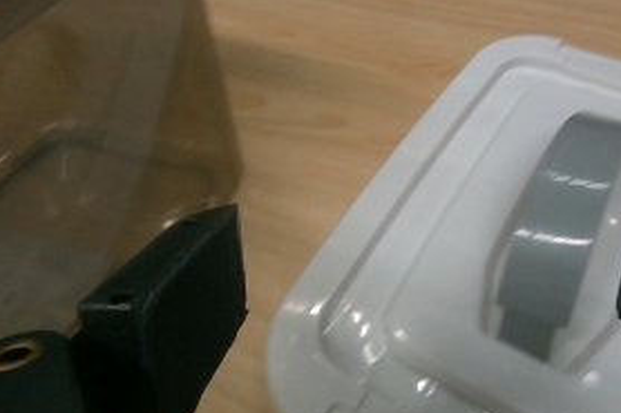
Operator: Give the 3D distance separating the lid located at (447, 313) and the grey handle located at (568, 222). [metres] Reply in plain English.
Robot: The segment joining the lid located at (447, 313) and the grey handle located at (568, 222) has a length of 0.057m.
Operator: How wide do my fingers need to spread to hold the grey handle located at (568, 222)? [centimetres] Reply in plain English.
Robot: The grey handle located at (568, 222) has a width of 2.6cm.
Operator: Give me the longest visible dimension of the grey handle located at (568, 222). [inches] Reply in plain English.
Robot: Based on the photo, the length of the grey handle located at (568, 222) is estimated at 3.6in.
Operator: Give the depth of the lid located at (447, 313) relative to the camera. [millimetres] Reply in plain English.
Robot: The lid located at (447, 313) has a depth from the camera of 184mm.
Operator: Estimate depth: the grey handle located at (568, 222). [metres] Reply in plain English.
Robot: The distance between the lens and the grey handle located at (568, 222) is 0.157m.
